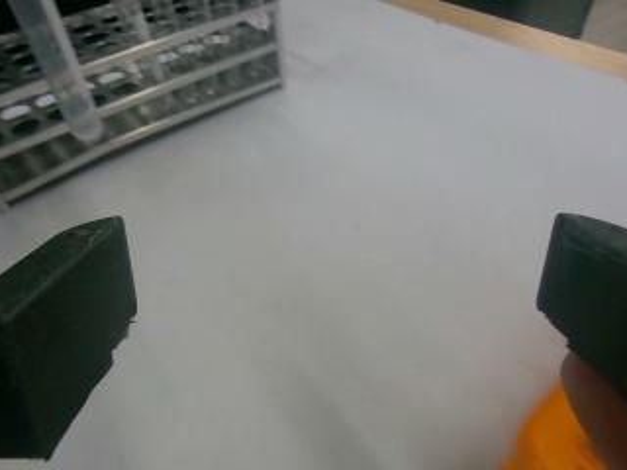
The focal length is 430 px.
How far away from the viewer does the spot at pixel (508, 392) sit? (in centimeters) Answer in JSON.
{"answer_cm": 18.6}
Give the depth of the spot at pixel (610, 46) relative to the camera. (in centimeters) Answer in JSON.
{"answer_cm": 191.4}
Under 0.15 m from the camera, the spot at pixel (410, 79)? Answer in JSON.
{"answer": false}
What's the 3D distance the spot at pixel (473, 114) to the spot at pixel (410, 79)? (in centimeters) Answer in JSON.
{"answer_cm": 7.3}
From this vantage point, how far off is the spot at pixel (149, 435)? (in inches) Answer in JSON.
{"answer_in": 7.1}
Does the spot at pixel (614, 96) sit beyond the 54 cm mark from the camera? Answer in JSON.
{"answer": false}
